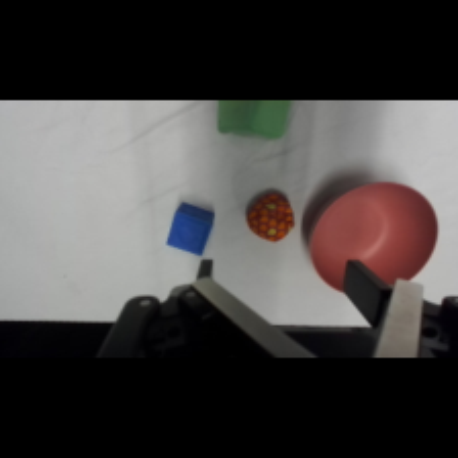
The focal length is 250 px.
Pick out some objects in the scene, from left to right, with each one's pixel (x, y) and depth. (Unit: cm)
1. blue block: [191, 227]; 36.2 cm
2. green block: [268, 119]; 32.1 cm
3. orange patterned ball: [270, 217]; 35.4 cm
4. red bowl: [389, 227]; 39.8 cm

